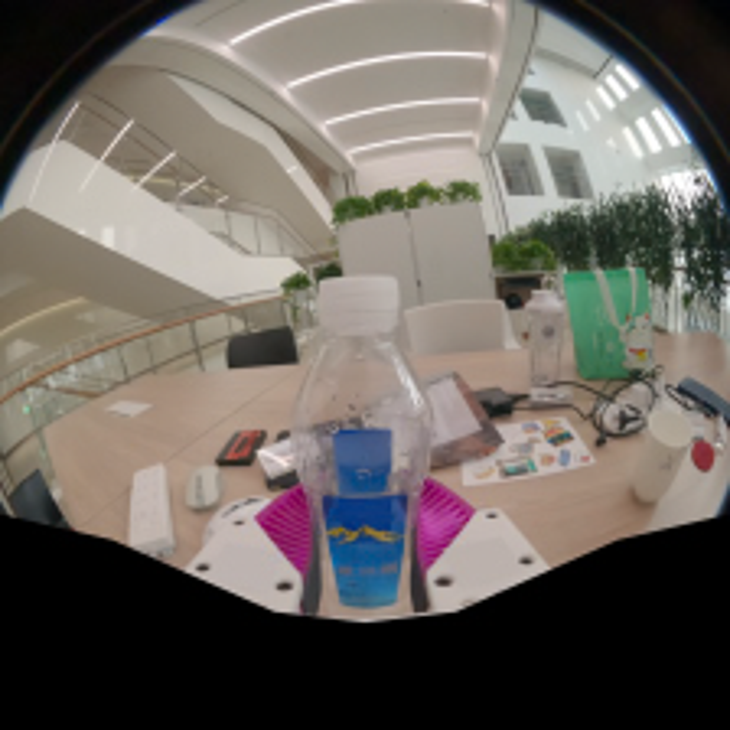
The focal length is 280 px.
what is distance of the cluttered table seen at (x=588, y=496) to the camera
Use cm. 23.4 cm.
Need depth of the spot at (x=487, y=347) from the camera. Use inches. Approximately 37.7 in.
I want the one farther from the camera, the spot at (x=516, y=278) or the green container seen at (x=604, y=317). The spot at (x=516, y=278) is the more distant one.
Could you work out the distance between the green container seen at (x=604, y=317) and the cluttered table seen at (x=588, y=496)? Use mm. Estimated: 435 mm.
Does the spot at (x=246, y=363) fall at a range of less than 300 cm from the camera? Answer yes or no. yes
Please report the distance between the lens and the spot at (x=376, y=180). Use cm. Approximately 712.5 cm.
